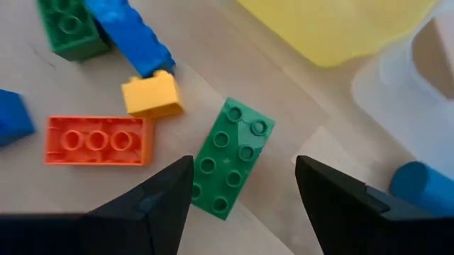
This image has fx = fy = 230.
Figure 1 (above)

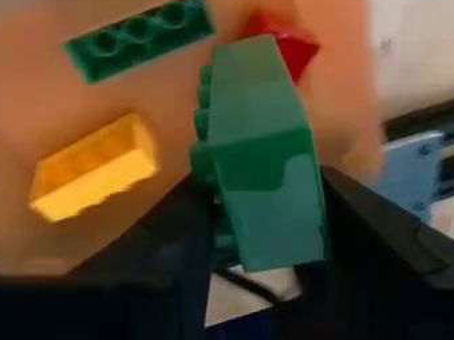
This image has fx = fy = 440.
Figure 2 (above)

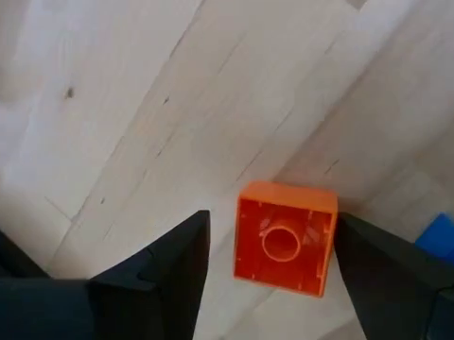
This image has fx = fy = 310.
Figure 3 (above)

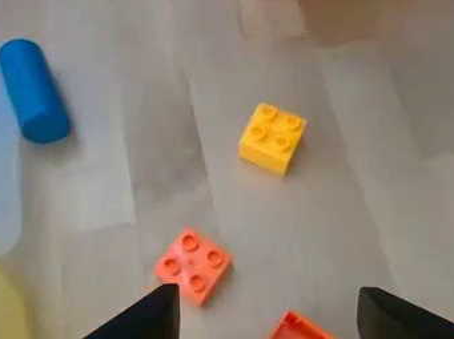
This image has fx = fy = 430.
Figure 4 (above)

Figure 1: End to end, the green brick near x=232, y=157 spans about 64 millimeters.
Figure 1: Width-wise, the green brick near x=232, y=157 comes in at 31 millimeters.
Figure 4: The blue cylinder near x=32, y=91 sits 260 millimeters from the camera.
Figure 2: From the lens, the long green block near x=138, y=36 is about 188 millimeters away.
